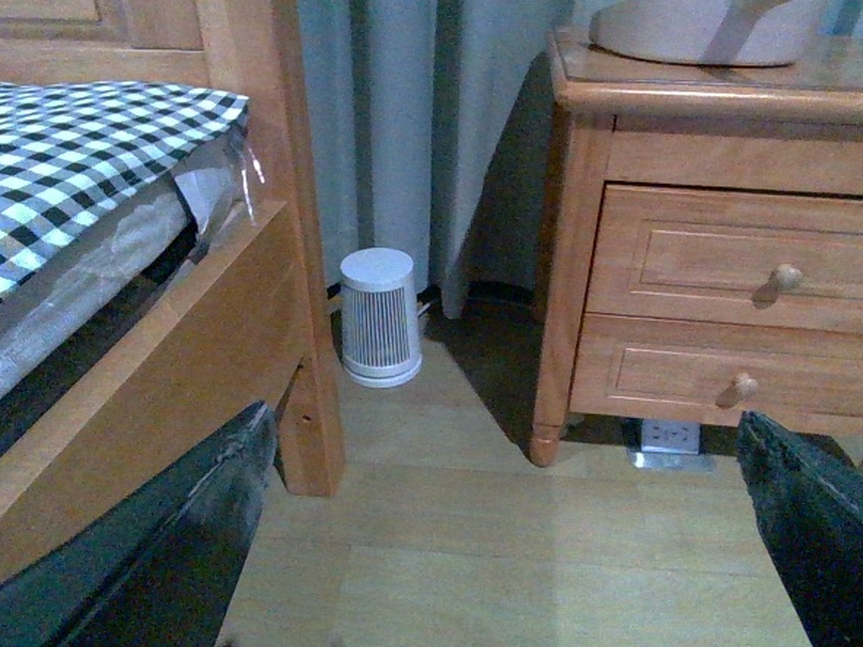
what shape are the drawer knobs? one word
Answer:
Round
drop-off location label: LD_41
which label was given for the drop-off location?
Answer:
The drop-off location label is LD_41.
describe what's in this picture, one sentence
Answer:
A bedroom corner with part of a wooden bed on the left, a small white slatted cylindrical device on the floor by a blue-grey curtain, a wooden drawer cabinet on the right, and dark gripper fingers at the lower edges.
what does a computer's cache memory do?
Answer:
It keeps frequently used data close to the processor so it can be accessed faster.
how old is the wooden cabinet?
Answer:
Can't tell its age from the photo.
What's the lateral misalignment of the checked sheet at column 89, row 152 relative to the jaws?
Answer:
8.3 inches left
